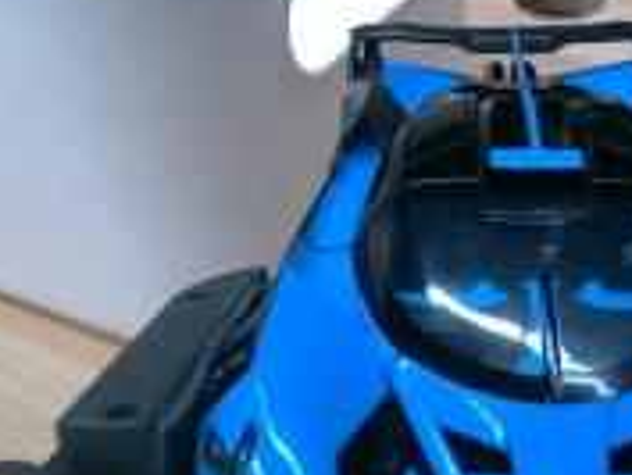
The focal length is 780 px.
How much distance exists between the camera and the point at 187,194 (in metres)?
0.199

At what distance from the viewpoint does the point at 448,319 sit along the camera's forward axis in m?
0.073

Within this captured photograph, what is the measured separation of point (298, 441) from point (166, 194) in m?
0.137

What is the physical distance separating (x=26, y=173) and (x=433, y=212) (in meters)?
0.157

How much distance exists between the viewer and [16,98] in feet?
0.633

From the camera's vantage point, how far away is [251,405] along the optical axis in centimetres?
7.2

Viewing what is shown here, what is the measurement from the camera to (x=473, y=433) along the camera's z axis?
0.066 m

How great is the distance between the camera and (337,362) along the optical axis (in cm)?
7.4

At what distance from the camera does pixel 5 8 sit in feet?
0.563

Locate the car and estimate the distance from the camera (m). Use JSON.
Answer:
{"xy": [548, 369], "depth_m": 0.068}

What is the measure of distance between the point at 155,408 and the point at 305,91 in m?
0.148

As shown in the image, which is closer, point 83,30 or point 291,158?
point 83,30

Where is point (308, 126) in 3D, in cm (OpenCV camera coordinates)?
(-0.1, -3.0, 21.5)

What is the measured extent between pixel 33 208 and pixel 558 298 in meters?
0.183

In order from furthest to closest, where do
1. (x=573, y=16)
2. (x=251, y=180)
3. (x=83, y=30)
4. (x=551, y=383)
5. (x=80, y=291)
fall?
1. (x=573, y=16)
2. (x=80, y=291)
3. (x=251, y=180)
4. (x=83, y=30)
5. (x=551, y=383)

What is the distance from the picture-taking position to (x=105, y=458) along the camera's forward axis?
0.227 ft

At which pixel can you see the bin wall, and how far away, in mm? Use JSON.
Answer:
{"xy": [30, 62], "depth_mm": 180}

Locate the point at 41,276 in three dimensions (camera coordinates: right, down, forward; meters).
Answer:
(-0.081, 0.012, 0.254)

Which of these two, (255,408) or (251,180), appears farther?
(251,180)
